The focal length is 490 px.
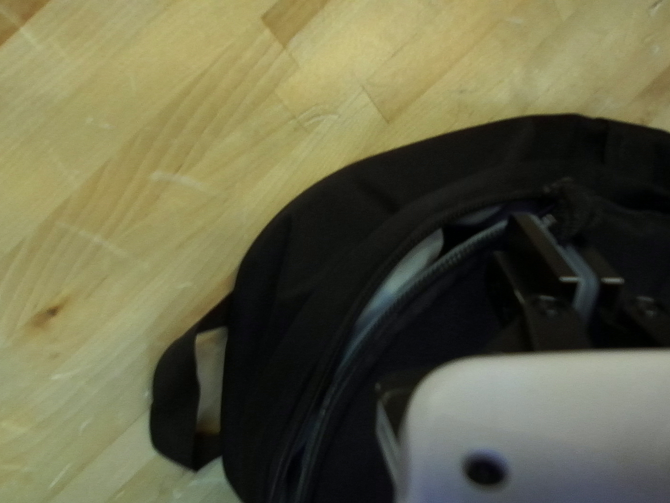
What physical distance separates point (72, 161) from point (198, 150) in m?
0.05

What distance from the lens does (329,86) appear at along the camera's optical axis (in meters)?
0.24

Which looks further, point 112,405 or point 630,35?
point 630,35

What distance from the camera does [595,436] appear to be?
0.07 meters

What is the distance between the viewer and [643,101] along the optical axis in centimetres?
33.0

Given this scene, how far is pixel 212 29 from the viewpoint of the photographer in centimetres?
21.3

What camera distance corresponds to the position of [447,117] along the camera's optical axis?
276mm

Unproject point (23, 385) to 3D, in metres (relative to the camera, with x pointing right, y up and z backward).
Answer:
(-0.157, -0.068, -0.251)

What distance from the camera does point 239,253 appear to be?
0.27 m

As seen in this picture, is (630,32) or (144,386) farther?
(630,32)

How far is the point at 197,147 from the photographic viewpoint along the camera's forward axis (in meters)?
0.23

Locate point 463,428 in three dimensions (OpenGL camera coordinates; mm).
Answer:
(20, -28, -77)

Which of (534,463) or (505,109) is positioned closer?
(534,463)

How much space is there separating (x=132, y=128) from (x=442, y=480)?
0.662ft

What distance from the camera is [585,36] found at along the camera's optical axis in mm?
289

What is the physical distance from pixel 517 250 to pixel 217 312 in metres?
0.17

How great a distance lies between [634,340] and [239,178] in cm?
18.7
